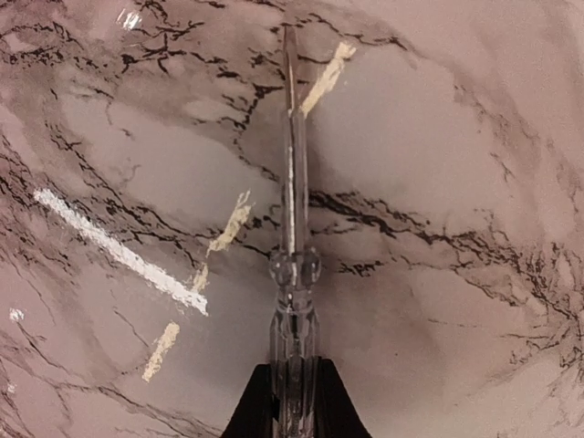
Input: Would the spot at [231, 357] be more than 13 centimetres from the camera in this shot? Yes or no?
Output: No.
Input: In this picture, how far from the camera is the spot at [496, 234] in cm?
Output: 8.5
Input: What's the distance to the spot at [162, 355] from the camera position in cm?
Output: 9.5
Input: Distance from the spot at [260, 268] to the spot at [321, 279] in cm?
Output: 1.8
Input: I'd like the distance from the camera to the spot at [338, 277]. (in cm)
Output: 8.8
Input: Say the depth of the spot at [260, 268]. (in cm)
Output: 8.8
